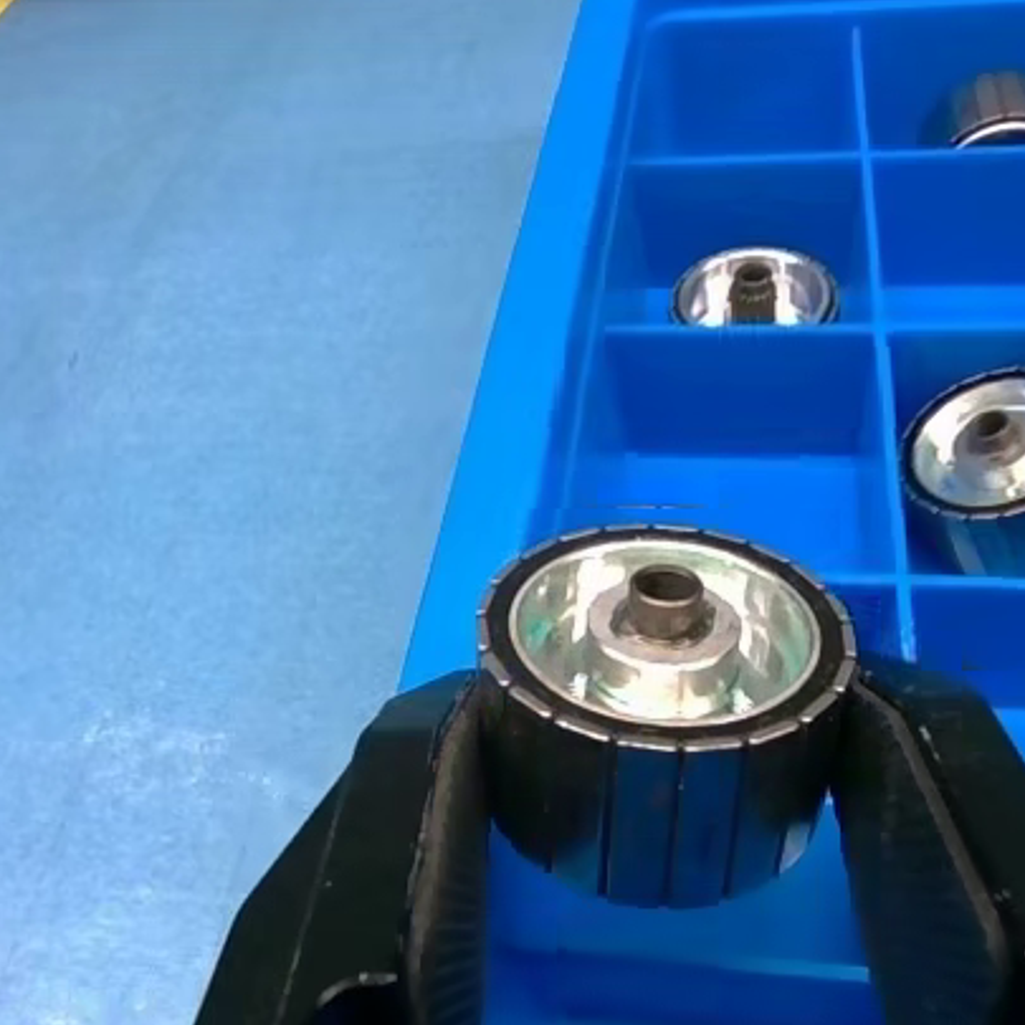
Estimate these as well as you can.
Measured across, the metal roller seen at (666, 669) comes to 3.2 cm.
